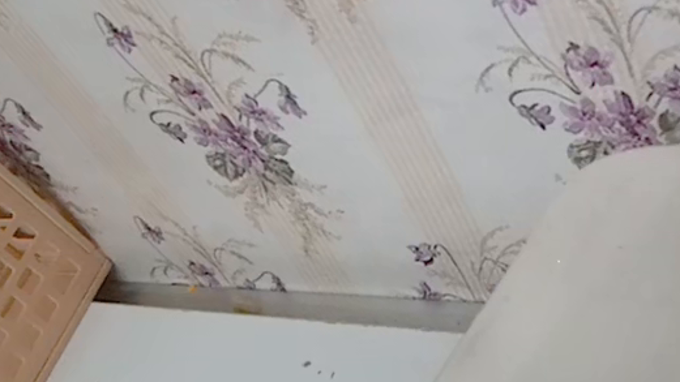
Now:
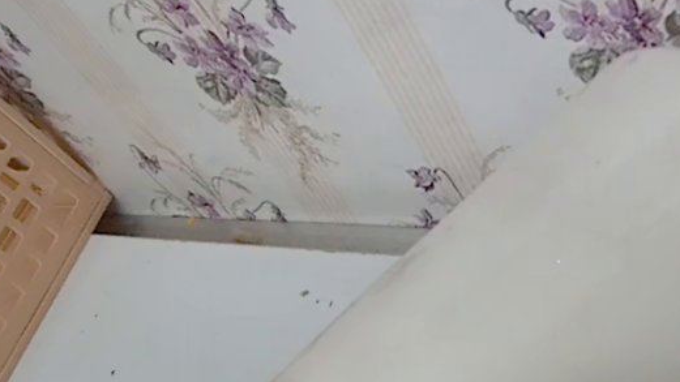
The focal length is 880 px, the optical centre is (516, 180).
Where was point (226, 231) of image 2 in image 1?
[226, 300]
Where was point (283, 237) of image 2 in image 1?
[283, 307]
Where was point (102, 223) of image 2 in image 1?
[101, 291]
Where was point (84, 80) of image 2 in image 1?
[93, 155]
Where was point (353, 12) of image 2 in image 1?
[363, 102]
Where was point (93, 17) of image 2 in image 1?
[107, 98]
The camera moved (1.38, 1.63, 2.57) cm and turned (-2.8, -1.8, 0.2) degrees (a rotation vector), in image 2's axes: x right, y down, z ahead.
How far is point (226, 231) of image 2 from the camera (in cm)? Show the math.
Match in image 1: (226, 300)
Lens distortion: small, but non-square pixels can throw off triangulation
Depth ≈ 60.4 cm
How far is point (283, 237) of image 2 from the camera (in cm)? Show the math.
Match in image 1: (283, 307)
Lens distortion: small, but non-square pixels can throw off triangulation
Depth ≈ 56.5 cm
